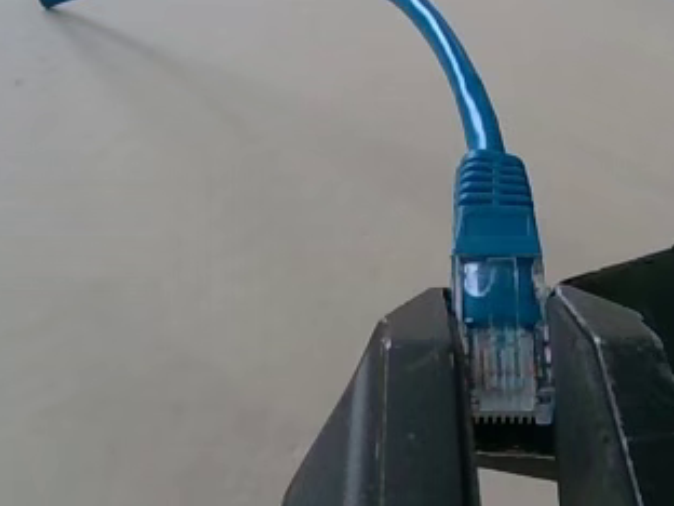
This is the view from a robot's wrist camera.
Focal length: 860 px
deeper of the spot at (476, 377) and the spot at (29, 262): the spot at (29, 262)
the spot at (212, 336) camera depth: 7 inches
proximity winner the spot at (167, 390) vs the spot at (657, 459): the spot at (657, 459)
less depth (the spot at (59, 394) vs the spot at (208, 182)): the spot at (59, 394)
